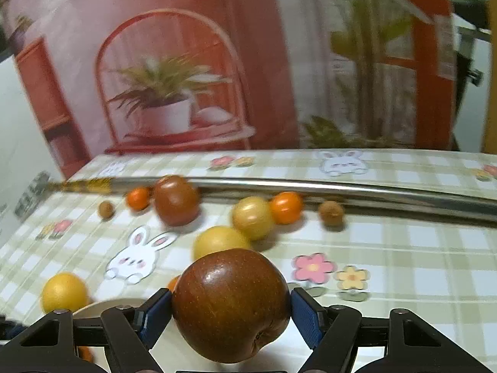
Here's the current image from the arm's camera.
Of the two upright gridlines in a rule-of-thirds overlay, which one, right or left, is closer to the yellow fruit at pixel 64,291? left
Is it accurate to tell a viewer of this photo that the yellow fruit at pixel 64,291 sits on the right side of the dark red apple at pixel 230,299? no
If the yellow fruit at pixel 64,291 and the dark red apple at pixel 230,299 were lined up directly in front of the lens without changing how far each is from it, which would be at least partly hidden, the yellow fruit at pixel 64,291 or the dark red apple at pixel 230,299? the yellow fruit
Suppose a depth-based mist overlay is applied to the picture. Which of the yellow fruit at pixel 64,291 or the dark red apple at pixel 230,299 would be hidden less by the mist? the dark red apple
